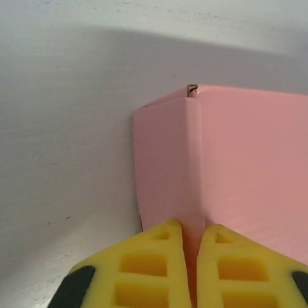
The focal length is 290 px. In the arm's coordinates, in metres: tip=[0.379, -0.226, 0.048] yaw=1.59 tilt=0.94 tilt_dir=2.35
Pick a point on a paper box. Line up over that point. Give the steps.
Paper box: pixel (277, 176)
Going straight down, the gripper lands at: (153, 227)
Error right in the picture ≈ 0.039 m
Error up in the picture ≈ 0.019 m
Picture right, in the arm's axes = (cos(yaw), sin(yaw)) = (cos(1.59), sin(1.59)) = (-0.019, 1.000)
Picture up, in the arm's axes = (-sin(yaw), cos(yaw)) = (-1.000, -0.019)
Move = error right * picture right + error up * picture up = 0.039 * (-0.019, 1.000) + 0.019 * (-1.000, -0.019) = (-0.020, 0.039) m
Goal = tip + move = (0.379, -0.226) + (-0.020, 0.039) = (0.359, -0.187) m
Length of the move = sqrt((-0.020)^2 + 0.039^2) = 0.044 m
Lined up before moving (within 0.02 m)? 0.044 >= 0.02, so no
